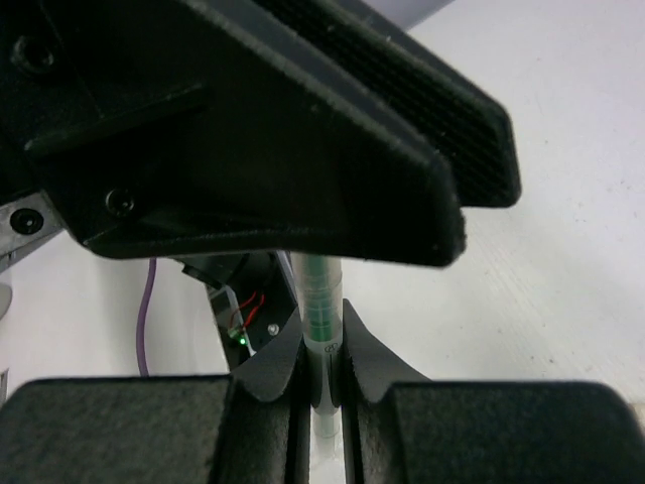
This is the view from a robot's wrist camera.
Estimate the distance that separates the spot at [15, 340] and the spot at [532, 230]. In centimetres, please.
About 80.2 cm.
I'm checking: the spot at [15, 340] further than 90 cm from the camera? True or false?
False
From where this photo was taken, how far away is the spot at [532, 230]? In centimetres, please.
Its depth is about 40.7 cm.
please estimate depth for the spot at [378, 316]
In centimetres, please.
The spot at [378, 316] sits about 43.8 cm away.
